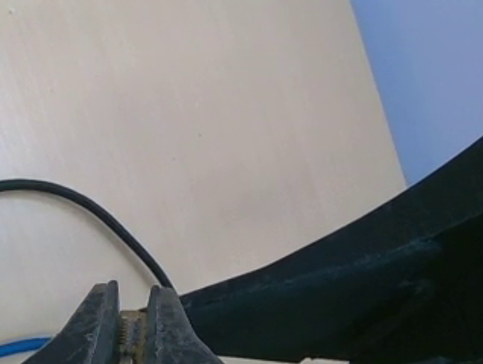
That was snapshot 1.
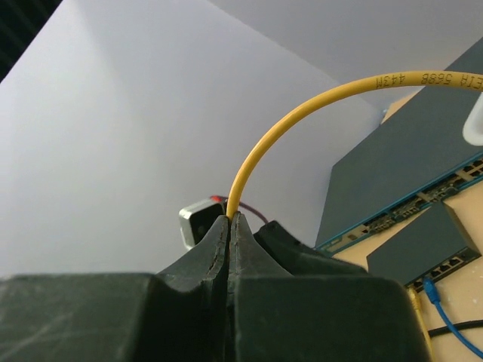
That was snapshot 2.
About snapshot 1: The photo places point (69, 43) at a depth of 361mm.
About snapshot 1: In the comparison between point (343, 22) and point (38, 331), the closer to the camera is point (38, 331).
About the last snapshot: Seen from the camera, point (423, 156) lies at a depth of 497mm.
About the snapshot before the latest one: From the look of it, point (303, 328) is 173mm from the camera.
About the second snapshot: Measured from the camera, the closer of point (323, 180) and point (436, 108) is point (436, 108).
